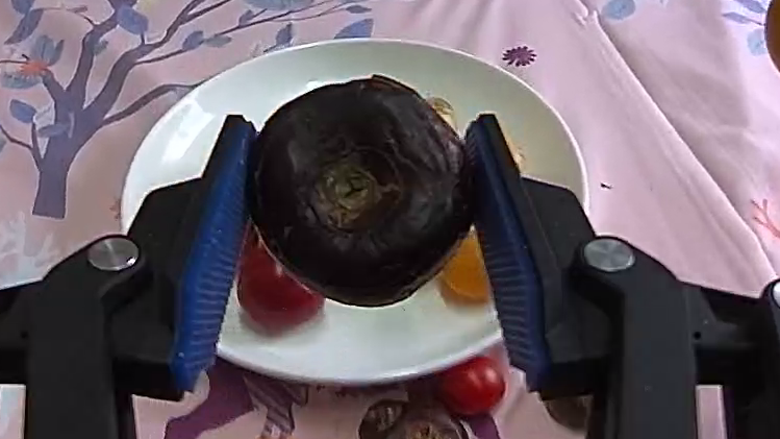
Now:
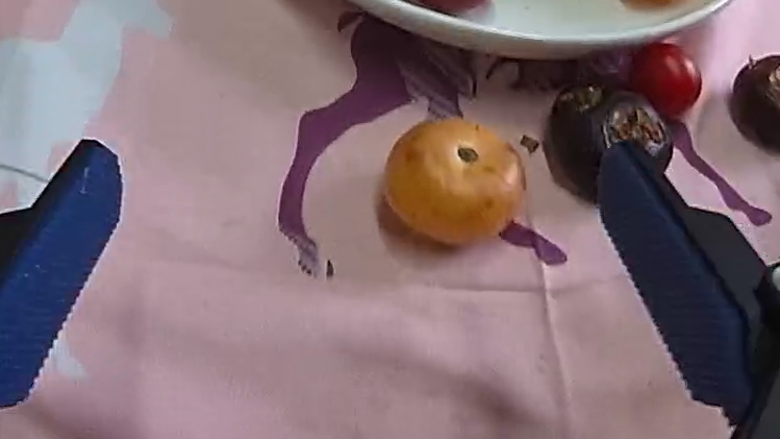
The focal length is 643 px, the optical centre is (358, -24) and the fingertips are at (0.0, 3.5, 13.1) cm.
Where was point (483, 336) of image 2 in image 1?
out of view
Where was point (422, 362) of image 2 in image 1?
out of view
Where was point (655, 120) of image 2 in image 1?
[451, 427]
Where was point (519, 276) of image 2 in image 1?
out of view
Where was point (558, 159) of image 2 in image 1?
out of view
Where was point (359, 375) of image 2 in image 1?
out of view
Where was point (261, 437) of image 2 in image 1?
out of view
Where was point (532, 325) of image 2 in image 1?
out of view
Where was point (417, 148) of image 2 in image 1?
out of view
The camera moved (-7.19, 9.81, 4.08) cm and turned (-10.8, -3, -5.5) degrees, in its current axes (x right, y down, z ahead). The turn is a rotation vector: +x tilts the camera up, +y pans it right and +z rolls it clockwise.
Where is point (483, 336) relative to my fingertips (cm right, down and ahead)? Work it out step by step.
Same point in image 1: out of view, so can't triangulate
Depth by eye ≈ 16.6 cm
Right of the camera ≈ 3.7 cm
Down from the camera ≈ 10.6 cm
Offset = (right, down, depth) − fingertips = (3.7, 10.6, 16.6) − (0.0, 3.5, 13.1) = (3.7, 7.1, 3.5) cm
Would closing now pinch that exact spot? no
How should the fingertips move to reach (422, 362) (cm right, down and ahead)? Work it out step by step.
Same point in image 1: out of view, so can't triangulate
Depth by eye ≈ 16.0 cm
Right of the camera ≈ 1.8 cm
Down from the camera ≈ 11.1 cm
Offset = (right, down, depth) − fingertips = (1.8, 11.1, 16.0) − (0.0, 3.5, 13.1) = (1.8, 7.6, 2.9) cm
Would closing now pinch that exact spot? no
